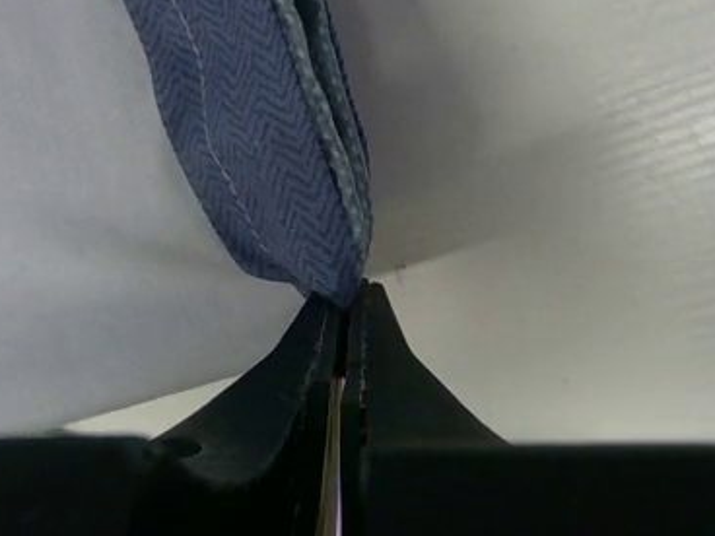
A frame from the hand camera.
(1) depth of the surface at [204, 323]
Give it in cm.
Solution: Approximately 20 centimetres
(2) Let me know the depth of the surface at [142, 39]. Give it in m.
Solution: Approximately 0.16 metres
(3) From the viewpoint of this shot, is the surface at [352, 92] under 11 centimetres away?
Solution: No
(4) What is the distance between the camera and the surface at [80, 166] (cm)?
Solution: Approximately 19 centimetres
